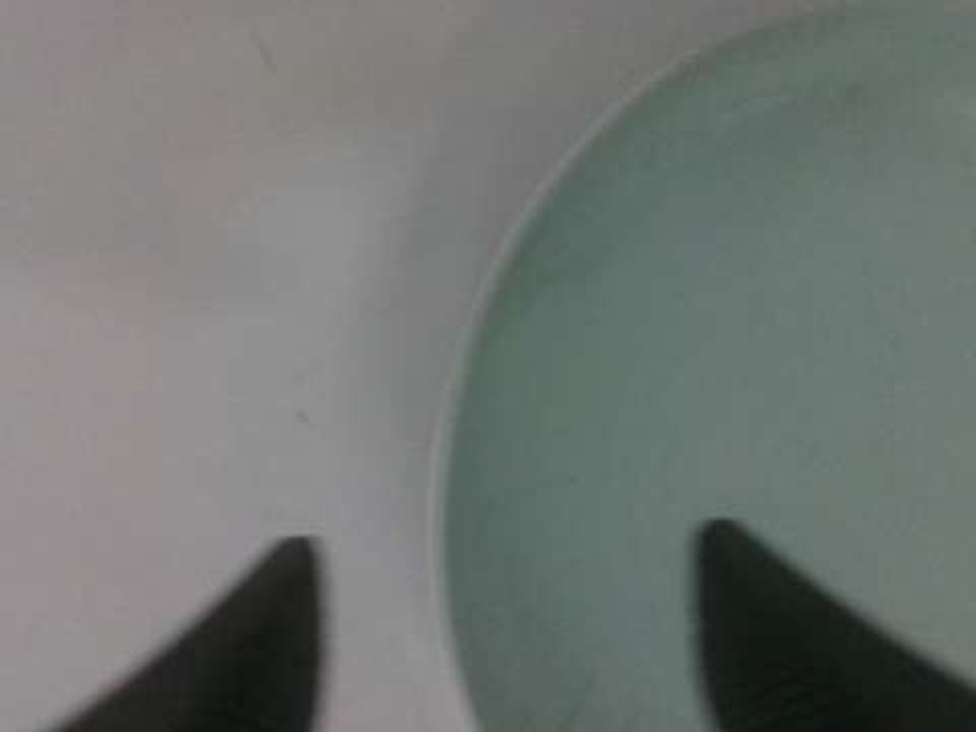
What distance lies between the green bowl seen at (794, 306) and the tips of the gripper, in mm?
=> 103 mm.
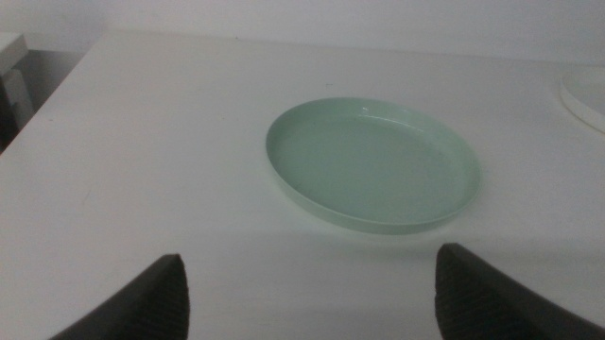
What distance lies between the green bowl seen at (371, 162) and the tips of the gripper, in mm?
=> 271 mm.
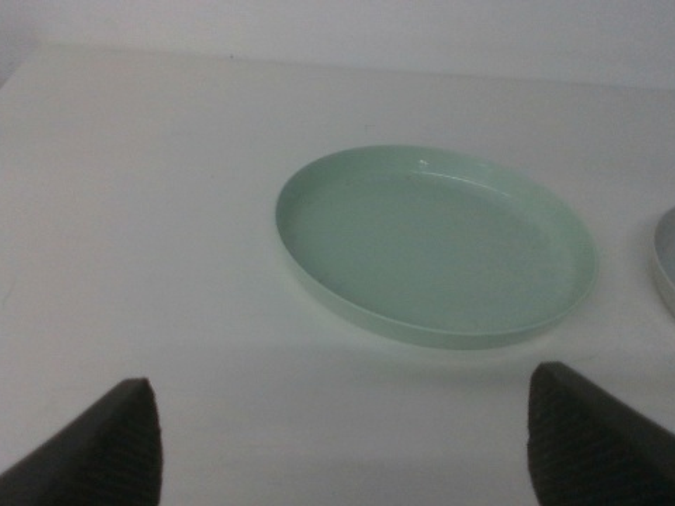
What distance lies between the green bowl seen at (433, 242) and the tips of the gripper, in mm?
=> 271 mm.
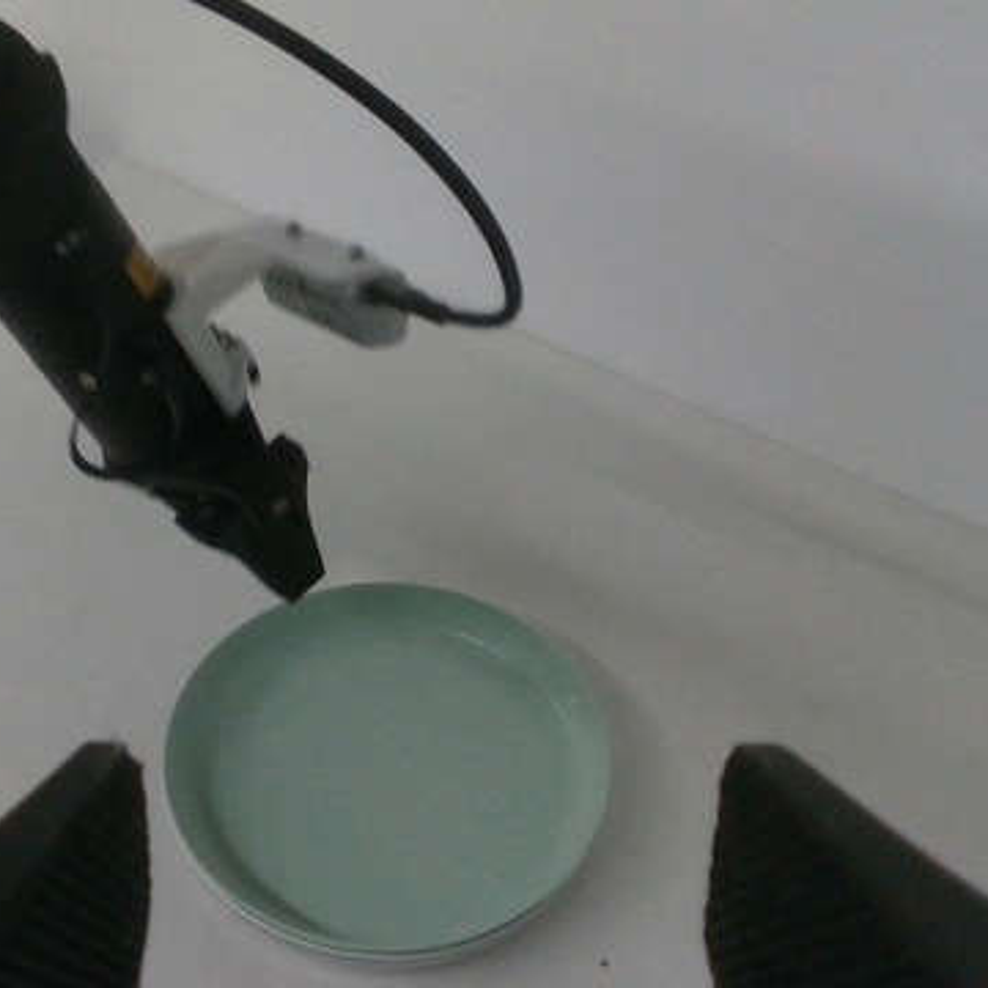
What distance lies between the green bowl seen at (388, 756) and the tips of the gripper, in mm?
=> 432 mm.
